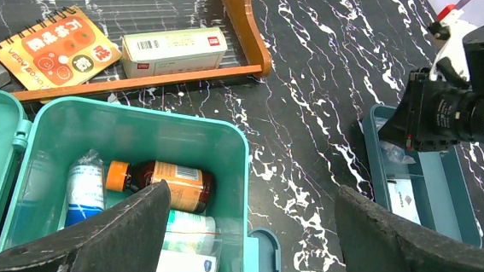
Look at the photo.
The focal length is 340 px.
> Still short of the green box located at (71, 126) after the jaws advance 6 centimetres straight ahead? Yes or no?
yes
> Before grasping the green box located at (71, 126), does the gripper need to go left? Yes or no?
yes
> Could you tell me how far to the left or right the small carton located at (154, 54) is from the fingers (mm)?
107 millimetres to the left
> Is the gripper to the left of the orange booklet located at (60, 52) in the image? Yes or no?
no
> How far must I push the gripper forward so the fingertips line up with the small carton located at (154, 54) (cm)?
22.9 centimetres
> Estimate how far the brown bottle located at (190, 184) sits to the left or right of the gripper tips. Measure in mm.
60 millimetres to the left
